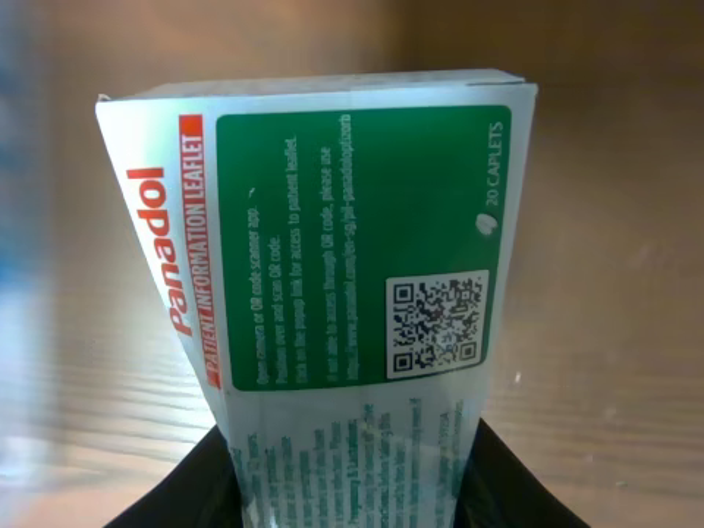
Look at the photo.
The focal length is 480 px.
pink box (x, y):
can't see any pink box
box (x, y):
(327, 264)
